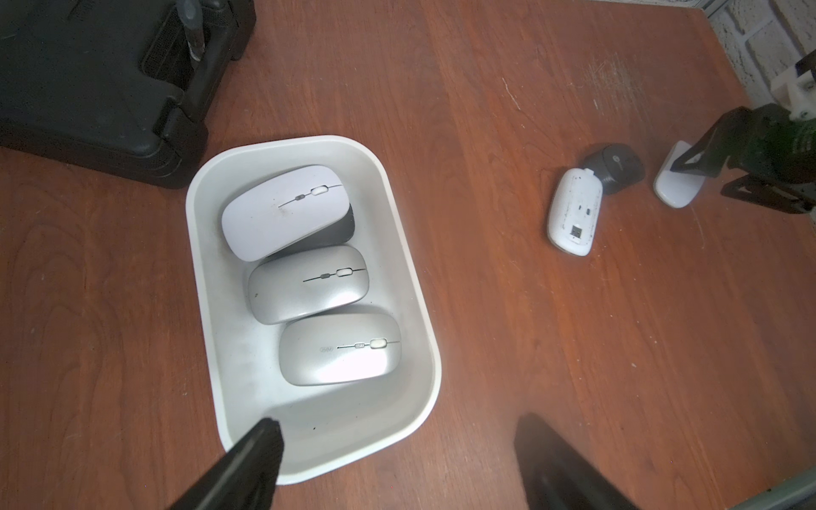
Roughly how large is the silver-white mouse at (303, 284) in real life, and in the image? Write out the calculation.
True size ≈ 10.8 cm
Edges: (249, 299), (365, 267)
Size in the image = √((365 − 249)² + (299 − 267)²) = 120 px
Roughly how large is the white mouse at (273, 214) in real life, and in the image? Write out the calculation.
True size ≈ 10.9 cm
Edges: (225, 238), (340, 182)
Size in the image = √((340 − 225)² + (238 − 182)²) = 128 px
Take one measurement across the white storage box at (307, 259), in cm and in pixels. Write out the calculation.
True size ≈ 24.7 cm
Edges: (290, 140), (339, 466)
Size in the image = √((339 − 290)² + (466 − 140)²) = 330 px
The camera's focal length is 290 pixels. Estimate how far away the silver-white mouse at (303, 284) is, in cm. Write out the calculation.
Distance from the camera = focal length × true size ÷ size in the image = 290 × 10.8 ÷ 120 = 26.1 cm
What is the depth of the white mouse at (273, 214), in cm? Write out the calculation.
Distance from the camera = focal length × true size ÷ size in the image = 290 × 10.9 ÷ 128 = 24.7 cm
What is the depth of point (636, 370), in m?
0.337
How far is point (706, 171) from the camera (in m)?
0.359
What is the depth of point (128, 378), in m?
0.243
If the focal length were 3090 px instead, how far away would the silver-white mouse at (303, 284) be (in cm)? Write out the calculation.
Distance from the camera = focal length × true size ÷ size in the image = 3090 × 10.8 ÷ 120 = 278.1 cm
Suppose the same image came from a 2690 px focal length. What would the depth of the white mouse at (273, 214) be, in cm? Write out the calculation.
Distance from the camera = focal length × true size ÷ size in the image = 2690 × 10.9 ÷ 128 = 229.1 cm
